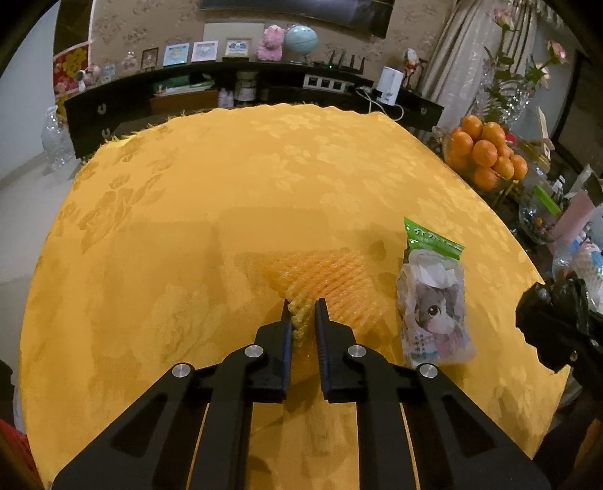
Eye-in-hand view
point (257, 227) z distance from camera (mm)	181
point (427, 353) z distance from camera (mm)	111
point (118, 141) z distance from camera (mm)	246
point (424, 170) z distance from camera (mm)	334
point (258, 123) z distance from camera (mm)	332
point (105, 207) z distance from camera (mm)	163
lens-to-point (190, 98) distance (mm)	887
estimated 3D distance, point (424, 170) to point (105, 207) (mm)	439
